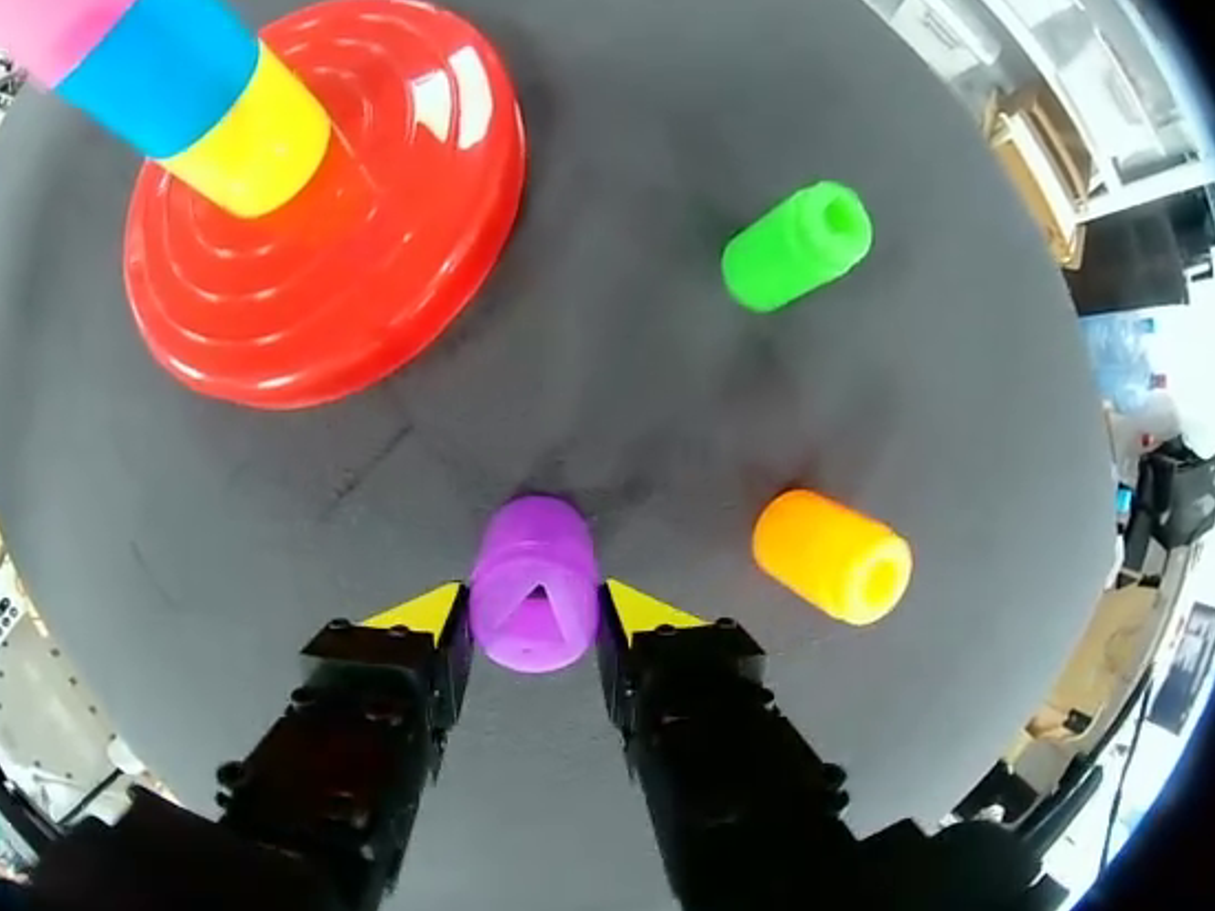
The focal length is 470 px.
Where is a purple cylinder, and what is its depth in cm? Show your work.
Location: (534, 605)
Edges: (470, 584), (596, 584)
Size in pixels = 596 - 470 = 126 px
True size ~ 3.0 cm
Depth = focal length * true size / size in pixels = 470 * 3.0 / 126 = 11.2 cm
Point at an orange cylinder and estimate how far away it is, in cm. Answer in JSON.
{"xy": [836, 556], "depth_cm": 10.6}
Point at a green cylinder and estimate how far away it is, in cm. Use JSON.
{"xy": [812, 237], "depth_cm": 9.6}
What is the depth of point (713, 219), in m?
0.15
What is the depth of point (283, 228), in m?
0.12
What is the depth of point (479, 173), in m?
0.12
